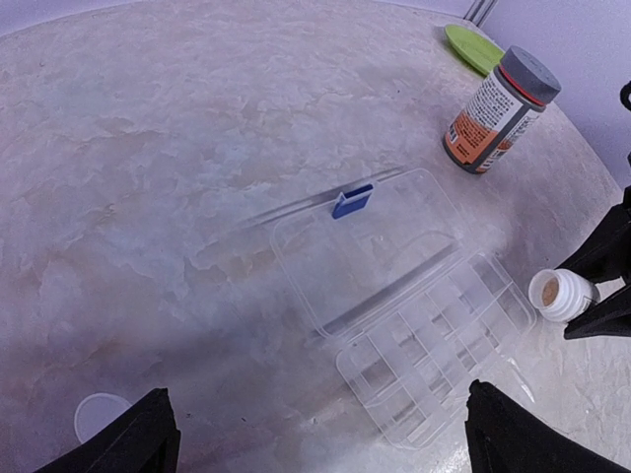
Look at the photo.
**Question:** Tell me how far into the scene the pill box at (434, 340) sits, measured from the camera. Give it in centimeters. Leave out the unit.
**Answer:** 19.1

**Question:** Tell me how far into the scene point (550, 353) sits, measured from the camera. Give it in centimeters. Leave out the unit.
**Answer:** 21.2

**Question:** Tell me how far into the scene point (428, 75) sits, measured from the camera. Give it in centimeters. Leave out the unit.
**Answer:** 35.5

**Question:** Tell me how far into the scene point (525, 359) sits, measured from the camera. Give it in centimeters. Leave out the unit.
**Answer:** 20.4

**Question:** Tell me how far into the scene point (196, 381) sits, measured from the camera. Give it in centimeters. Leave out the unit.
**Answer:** 14.4

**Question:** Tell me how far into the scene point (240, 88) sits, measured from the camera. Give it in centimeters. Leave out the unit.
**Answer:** 24.8

